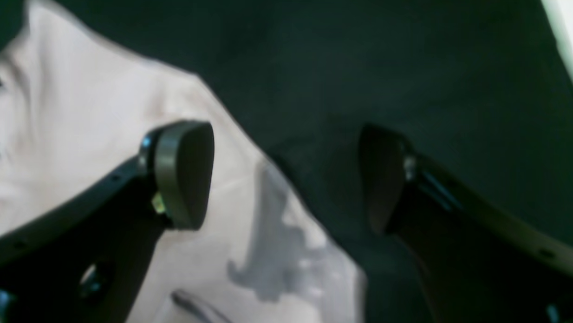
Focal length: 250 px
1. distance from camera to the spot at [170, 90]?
0.20 m
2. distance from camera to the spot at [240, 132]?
0.19 m
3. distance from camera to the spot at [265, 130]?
0.19 m
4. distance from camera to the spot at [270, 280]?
0.17 m
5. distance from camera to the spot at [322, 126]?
0.18 m
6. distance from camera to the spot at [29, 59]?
0.22 m
